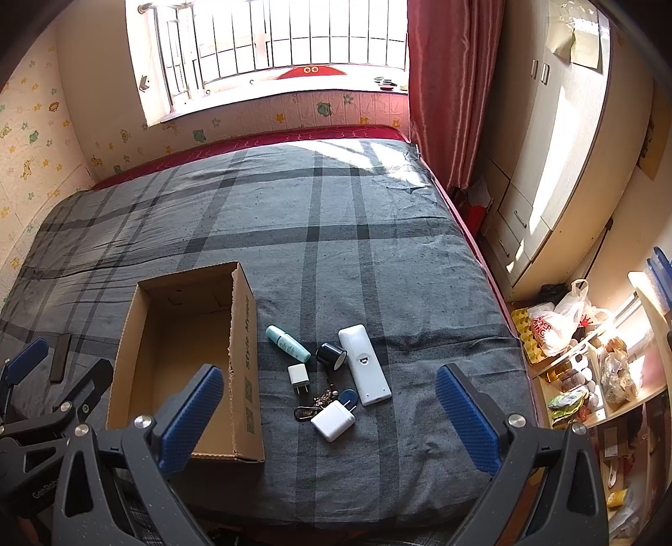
1. Does the camera see the larger white charger at [334, 420] at a greater distance than the white remote at [364, 364]?
no
2. Give me the range from the camera to the surface at [379, 96]. I need it in m.
1.018 m
3. What's the camera depth reading for the surface at [429, 131] in m?
1.006 m
4. The white remote at [364, 364] from the larger white charger at [334, 420], distance in m?
0.101 m
5. Range to the surface at [202, 198] in m?
0.733 m
6. Can you tell how far the surface at [490, 180] is from the camera in m?
1.115 m
7. Which sits closer to the camera, the surface at [201, 171] or the surface at [476, 225], in this frame?
the surface at [201, 171]
